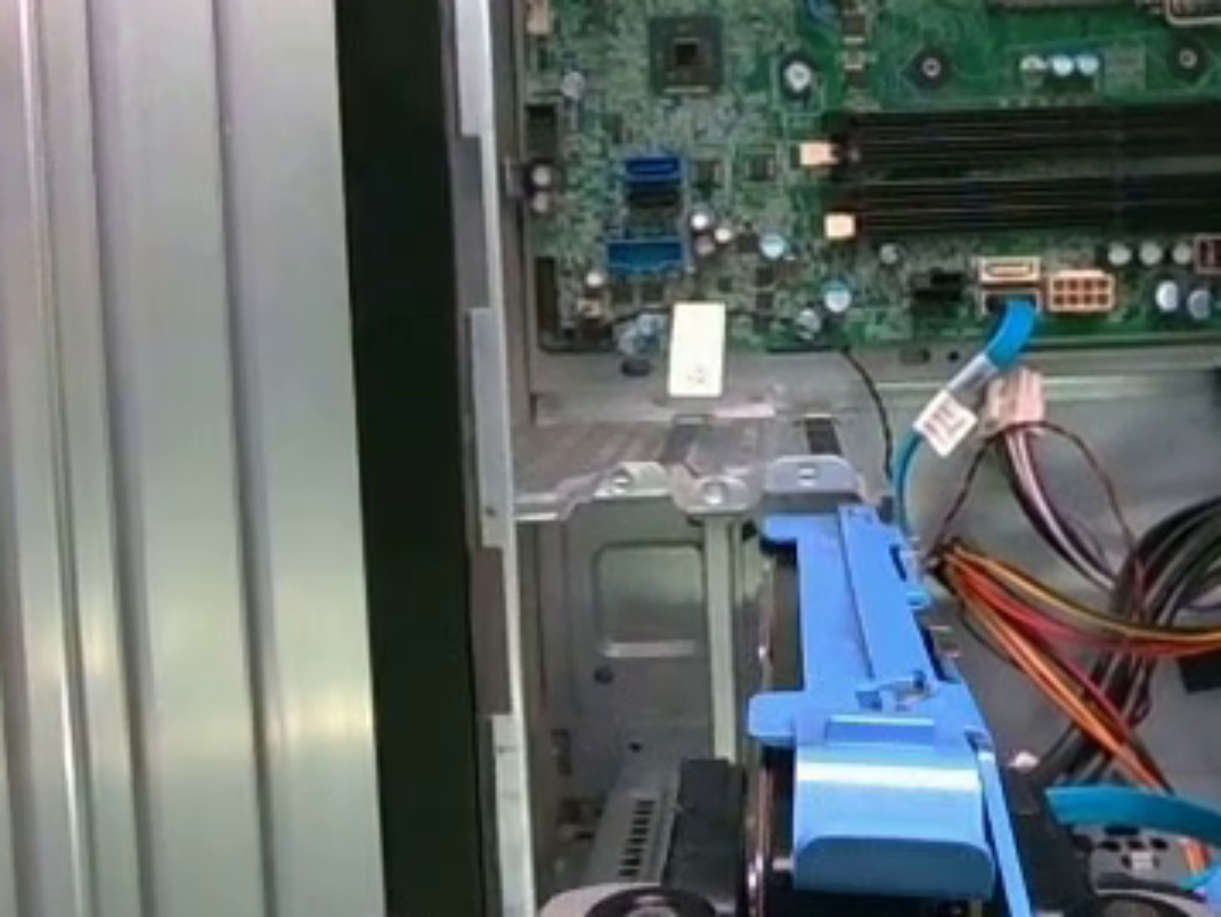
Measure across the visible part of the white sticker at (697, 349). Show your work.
Actual span ≈ 2.5 cm
Edge pixels: (695, 399), (700, 304)
Span in the image = √((700 − 695)² + (399 − 304)²) = 95 px
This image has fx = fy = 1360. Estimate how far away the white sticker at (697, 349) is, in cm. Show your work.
Distance = focal length × actual span ÷ span in the image = 1360 × 2.5 ÷ 95 = 35.8 cm
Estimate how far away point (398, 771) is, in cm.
24.7
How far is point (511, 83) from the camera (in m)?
0.381
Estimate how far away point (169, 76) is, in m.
0.413
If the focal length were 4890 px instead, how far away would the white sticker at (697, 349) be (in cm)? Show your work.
Distance = focal length × actual span ÷ span in the image = 4890 × 2.5 ÷ 95 = 128.7 cm
